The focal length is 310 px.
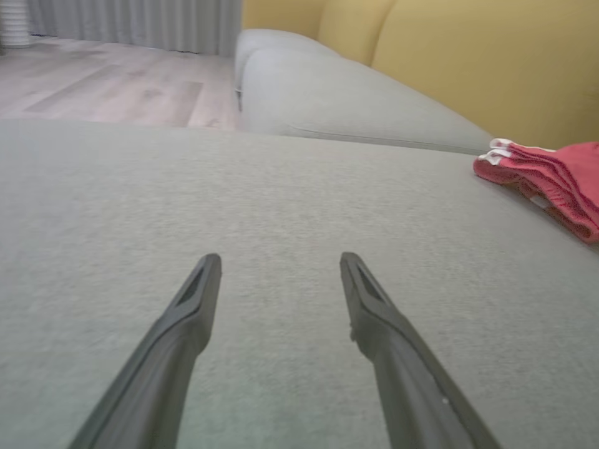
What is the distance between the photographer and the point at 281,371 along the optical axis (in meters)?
0.14

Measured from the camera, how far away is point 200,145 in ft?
1.05

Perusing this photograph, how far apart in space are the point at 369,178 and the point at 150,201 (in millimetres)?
203

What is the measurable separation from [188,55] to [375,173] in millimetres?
3414

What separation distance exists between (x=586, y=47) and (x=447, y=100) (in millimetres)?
401

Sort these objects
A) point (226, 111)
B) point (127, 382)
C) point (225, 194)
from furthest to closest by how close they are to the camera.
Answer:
point (226, 111), point (225, 194), point (127, 382)

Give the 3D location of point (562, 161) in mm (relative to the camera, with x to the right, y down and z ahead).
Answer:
(245, -59, 295)

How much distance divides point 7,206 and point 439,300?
0.971 feet

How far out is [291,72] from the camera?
91.2 cm

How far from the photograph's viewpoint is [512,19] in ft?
2.63

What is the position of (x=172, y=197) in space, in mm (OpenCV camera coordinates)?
(-97, -21, 229)

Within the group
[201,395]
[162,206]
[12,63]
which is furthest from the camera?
[12,63]

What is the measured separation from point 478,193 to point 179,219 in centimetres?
29.2

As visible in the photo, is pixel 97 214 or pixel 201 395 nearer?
pixel 201 395

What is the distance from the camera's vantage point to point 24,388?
11.2 centimetres

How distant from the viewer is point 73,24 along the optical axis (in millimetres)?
2893

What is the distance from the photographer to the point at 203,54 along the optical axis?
3.21m

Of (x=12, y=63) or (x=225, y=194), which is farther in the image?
(x=12, y=63)

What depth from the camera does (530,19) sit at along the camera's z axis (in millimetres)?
754

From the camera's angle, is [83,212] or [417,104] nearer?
[83,212]

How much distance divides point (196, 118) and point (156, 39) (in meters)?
2.32

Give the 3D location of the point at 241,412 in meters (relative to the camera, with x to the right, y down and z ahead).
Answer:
(-0.024, 0.080, 0.124)

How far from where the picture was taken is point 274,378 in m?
0.14
